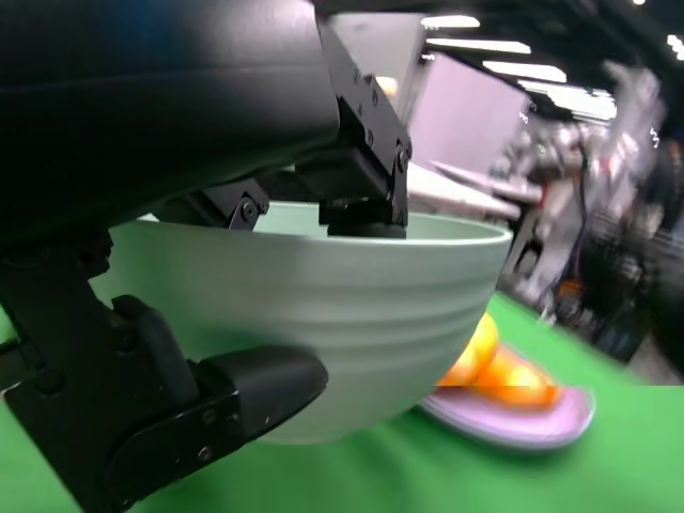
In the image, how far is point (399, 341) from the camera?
11.6 centimetres

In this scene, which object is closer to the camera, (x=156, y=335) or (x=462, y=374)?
(x=156, y=335)

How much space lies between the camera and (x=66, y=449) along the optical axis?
63 millimetres

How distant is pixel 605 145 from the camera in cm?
236.0

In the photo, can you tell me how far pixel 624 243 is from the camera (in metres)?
2.590

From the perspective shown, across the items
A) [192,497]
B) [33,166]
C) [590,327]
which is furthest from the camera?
[590,327]

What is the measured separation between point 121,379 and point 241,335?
0.127ft

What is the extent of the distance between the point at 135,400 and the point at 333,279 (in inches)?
1.90

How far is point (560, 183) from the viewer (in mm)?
2572

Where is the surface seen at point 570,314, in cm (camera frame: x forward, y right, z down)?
(253.8, 134.3, 34.7)

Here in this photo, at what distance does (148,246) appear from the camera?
0.099 metres

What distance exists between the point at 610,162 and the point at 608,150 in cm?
11.0

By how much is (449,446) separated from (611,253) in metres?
2.710

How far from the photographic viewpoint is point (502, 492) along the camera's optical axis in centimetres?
30.9

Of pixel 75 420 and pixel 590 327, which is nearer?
pixel 75 420

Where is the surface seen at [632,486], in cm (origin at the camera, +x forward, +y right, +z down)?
(35.6, 24.3, 19.7)

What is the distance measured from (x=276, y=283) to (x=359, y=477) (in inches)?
9.41

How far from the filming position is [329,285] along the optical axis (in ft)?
0.328

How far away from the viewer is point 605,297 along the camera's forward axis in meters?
2.477

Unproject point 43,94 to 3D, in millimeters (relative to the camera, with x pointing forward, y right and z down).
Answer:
(45, -33, -18)

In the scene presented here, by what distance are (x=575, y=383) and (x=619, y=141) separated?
95.50 inches

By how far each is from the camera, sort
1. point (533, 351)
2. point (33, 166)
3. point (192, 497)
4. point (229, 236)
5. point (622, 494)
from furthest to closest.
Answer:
point (533, 351)
point (622, 494)
point (192, 497)
point (229, 236)
point (33, 166)
